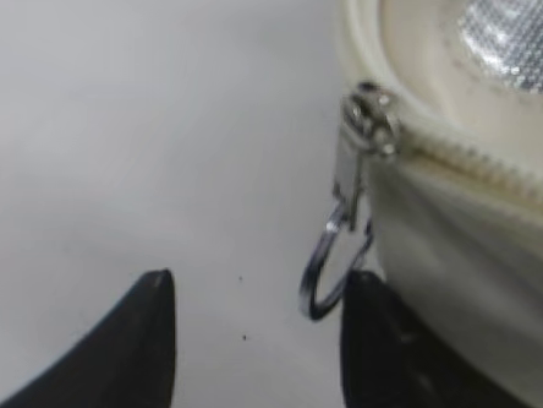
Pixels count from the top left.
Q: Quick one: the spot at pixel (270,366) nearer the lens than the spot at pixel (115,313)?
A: no
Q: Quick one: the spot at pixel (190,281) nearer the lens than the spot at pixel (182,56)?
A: yes
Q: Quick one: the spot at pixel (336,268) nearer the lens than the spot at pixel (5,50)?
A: yes
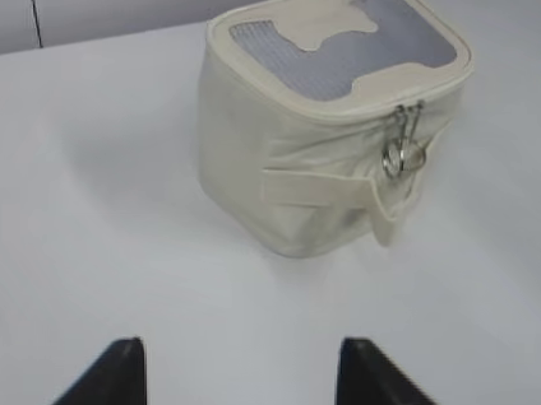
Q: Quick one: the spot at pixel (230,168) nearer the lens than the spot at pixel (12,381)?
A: no
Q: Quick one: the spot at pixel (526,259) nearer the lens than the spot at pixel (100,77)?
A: yes
